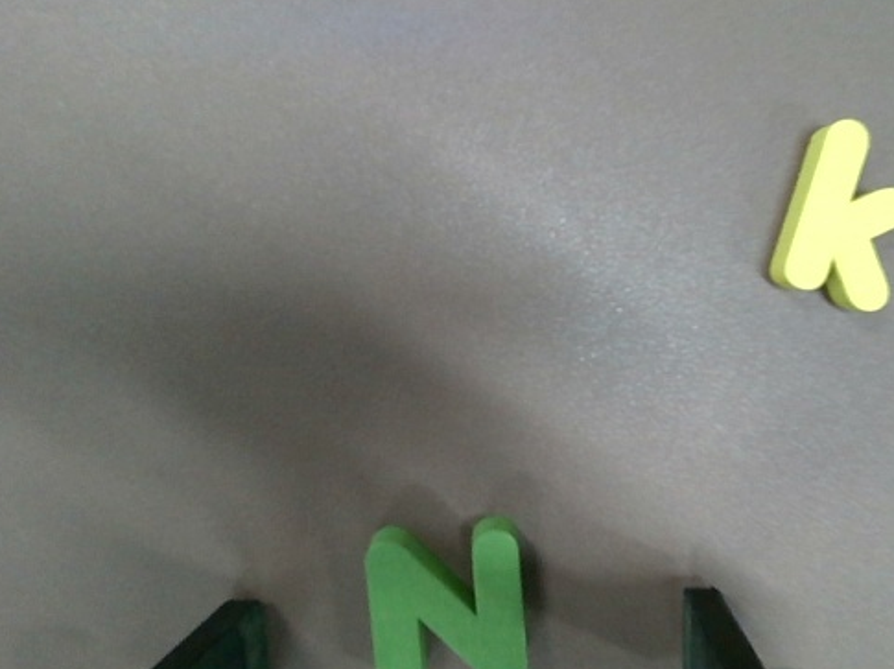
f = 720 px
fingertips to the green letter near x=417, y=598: 3.3cm.
